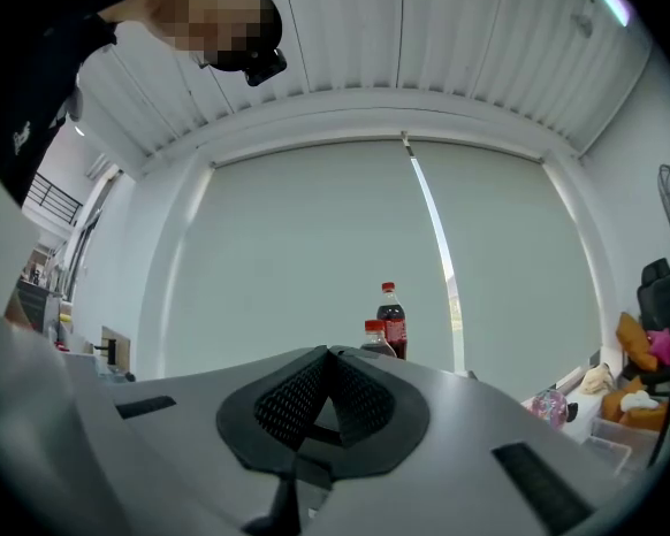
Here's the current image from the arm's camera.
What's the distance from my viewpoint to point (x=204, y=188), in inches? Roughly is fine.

47 in.

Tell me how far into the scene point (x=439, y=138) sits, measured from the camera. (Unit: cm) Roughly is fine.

109 cm.

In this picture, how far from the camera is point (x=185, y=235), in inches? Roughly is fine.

41 in.

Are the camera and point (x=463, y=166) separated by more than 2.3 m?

No.

